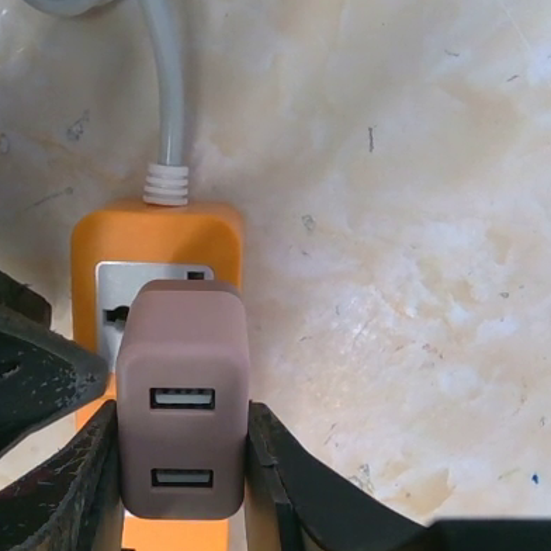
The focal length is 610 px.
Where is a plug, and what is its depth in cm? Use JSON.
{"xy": [183, 349], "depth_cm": 11.3}
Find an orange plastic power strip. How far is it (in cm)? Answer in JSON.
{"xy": [174, 550], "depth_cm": 19.8}
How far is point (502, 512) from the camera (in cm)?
21.9
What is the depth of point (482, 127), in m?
0.182
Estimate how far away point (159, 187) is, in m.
0.184
